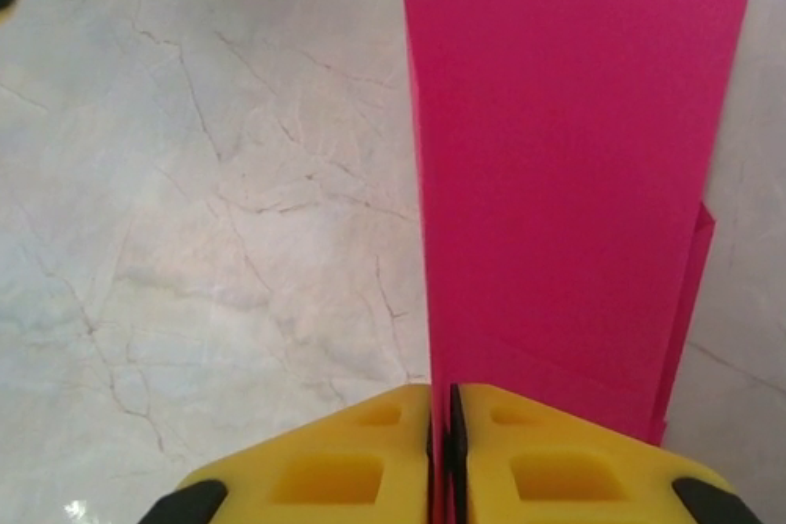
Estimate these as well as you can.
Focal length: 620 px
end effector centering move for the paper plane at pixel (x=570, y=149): Right: 2.8 cm, up: 1.8 cm.
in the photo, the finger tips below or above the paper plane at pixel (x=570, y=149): Below.
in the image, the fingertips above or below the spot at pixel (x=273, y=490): Above.
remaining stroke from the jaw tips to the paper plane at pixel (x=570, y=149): 5.9 cm.
